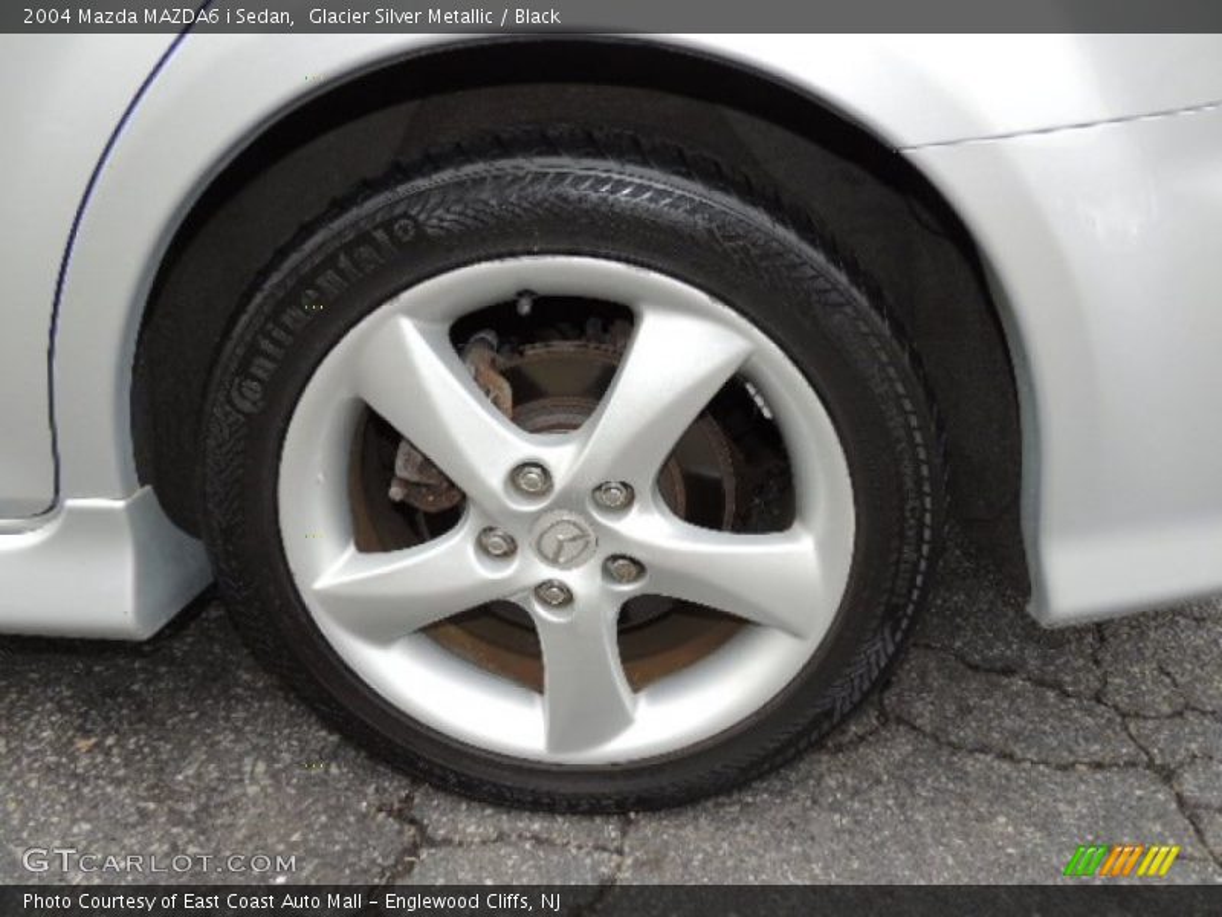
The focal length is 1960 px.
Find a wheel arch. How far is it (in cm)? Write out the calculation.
Pixel: (568, 93)
Opposite edges: (184, 204), (972, 240)
Apparent size = √((972 − 184)² + (240 − 204)²) = 789 px
Real size ≈ 63.3 cm
Depth = focal length × real size / apparent size = 1960 × 63.3 / 789 = 157.2 cm
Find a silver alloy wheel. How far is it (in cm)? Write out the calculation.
Pixel: (576, 468)
Opposite edges: (283, 459), (846, 578)
Apparent size = √((846 − 283)² + (578 − 459)²) = 575 px
Real size ≈ 46.7 cm
Depth = focal length × real size / apparent size = 1960 × 46.7 / 575 = 159.2 cm
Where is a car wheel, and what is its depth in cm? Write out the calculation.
Pixel: (572, 474)
Opposite edges: (211, 395), (932, 554)
Apparent size = √((932 − 211)² + (554 − 395)²) = 738 px
Real size ≈ 59.8 cm
Depth = focal length × real size / apparent size = 1960 × 59.8 / 738 = 158.8 cm
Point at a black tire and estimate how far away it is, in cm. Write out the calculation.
Pixel: (625, 230)
Opposite edges: (222, 358), (943, 492)
Apparent size = √((943 − 222)² + (492 − 358)²) = 733 px
Real size ≈ 57.1 cm
Depth = focal length × real size / apparent size = 1960 × 57.1 / 733 = 152.7 cm
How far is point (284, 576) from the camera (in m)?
1.614
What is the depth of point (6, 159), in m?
1.457
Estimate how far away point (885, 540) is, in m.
1.558
